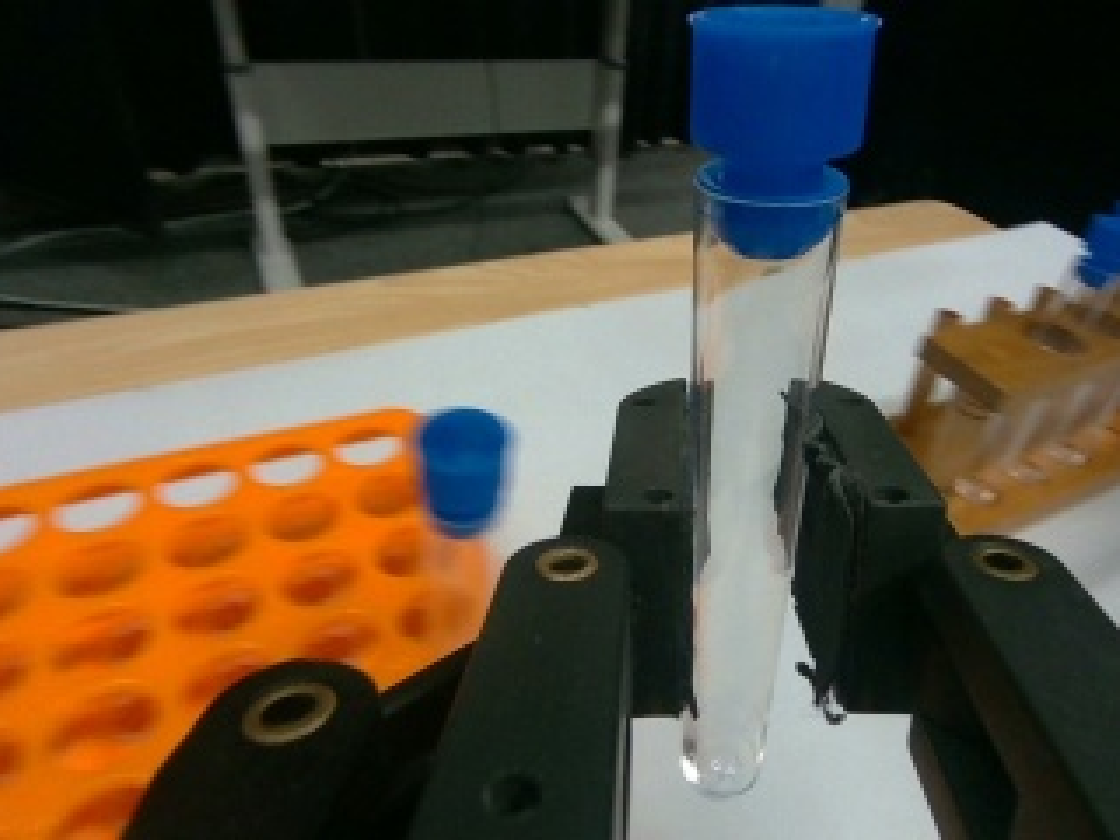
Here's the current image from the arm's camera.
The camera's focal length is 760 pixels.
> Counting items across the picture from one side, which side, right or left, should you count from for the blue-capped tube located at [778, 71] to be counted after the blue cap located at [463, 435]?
Left
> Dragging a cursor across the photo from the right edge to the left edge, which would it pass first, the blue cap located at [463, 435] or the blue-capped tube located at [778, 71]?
The blue-capped tube
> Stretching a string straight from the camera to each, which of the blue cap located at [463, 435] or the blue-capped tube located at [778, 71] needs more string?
The blue cap
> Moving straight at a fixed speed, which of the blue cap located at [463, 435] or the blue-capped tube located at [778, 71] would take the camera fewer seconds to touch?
The blue-capped tube
